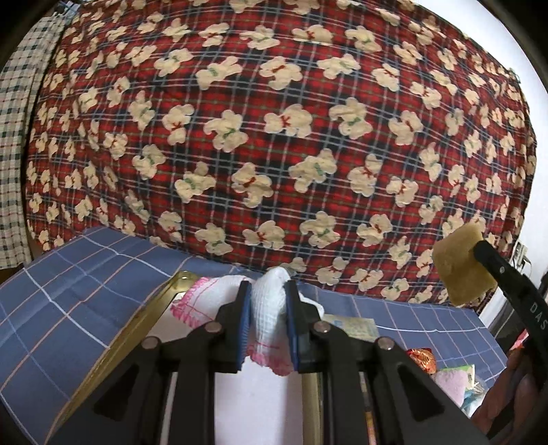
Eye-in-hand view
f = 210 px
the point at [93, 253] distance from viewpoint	31 centimetres
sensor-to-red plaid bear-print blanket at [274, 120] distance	30 centimetres
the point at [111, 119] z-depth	30 centimetres
